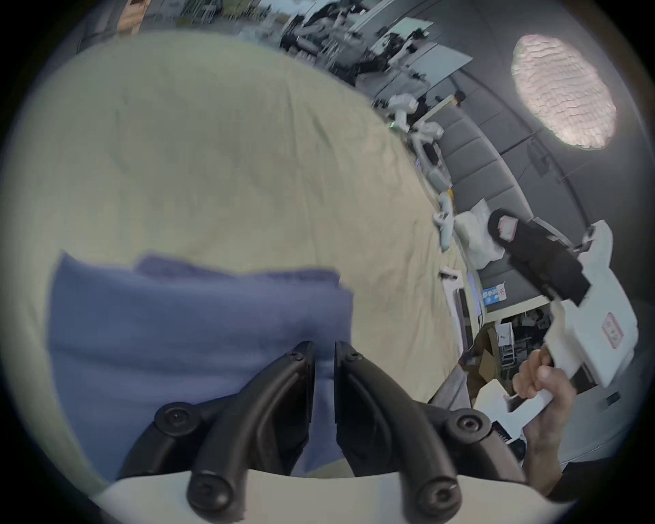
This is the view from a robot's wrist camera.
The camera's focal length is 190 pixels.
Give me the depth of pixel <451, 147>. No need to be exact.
77 cm.

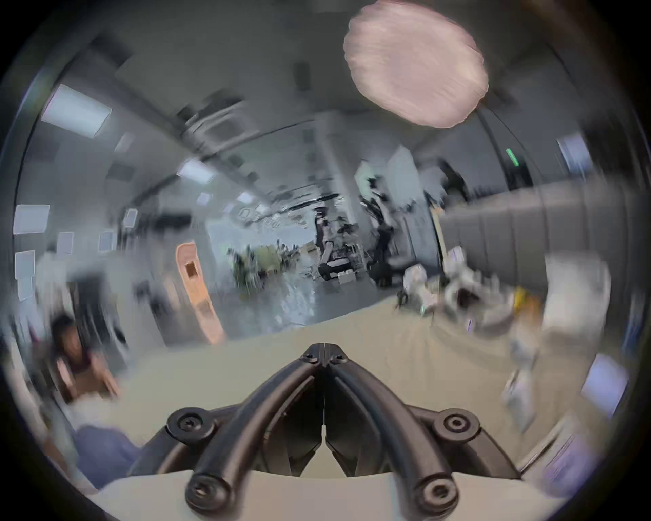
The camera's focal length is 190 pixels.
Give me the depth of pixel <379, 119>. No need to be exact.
574 cm.

